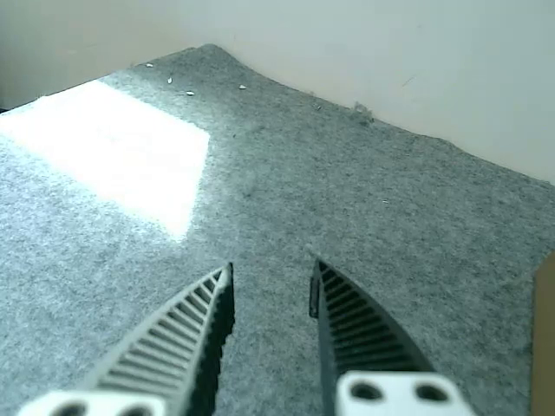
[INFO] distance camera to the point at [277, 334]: 25.3 cm
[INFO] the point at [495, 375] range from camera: 24.9 cm
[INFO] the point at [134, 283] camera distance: 27.3 cm
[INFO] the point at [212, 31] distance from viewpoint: 61.6 cm
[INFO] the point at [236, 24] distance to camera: 58.2 cm
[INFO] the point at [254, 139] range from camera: 44.3 cm
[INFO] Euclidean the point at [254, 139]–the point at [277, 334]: 25.1 cm
